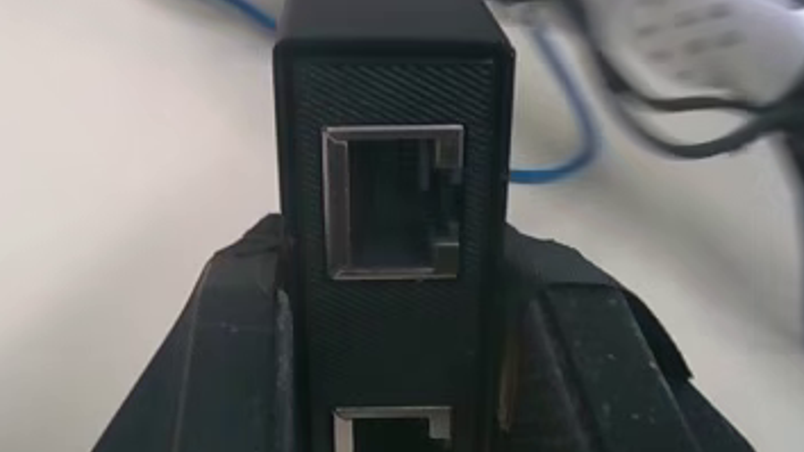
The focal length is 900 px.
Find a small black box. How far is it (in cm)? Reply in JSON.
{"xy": [394, 60], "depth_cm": 7.6}
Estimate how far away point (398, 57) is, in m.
0.08
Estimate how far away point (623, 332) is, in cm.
7.2
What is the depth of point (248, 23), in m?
0.38
